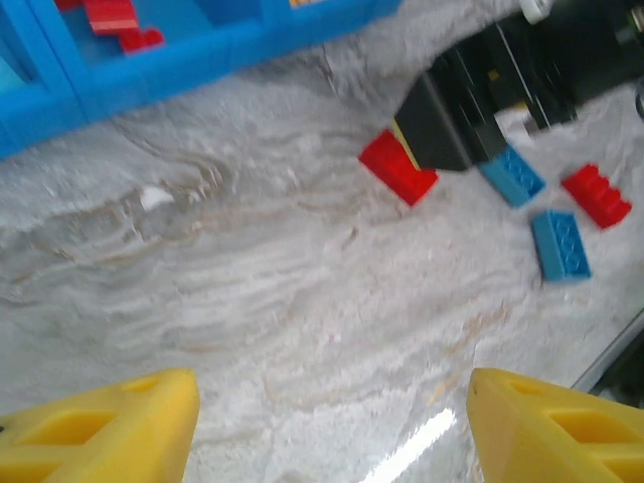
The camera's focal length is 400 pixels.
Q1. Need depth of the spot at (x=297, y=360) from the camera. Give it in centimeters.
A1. 26.7 cm

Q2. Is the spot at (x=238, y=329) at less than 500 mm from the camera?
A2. Yes

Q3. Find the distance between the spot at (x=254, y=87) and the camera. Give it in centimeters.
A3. 34.2 cm

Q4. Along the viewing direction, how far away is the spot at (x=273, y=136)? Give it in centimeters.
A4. 32.8 cm

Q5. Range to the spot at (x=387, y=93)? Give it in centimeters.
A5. 38.3 cm

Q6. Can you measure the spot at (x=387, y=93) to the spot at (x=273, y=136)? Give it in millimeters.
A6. 131 mm

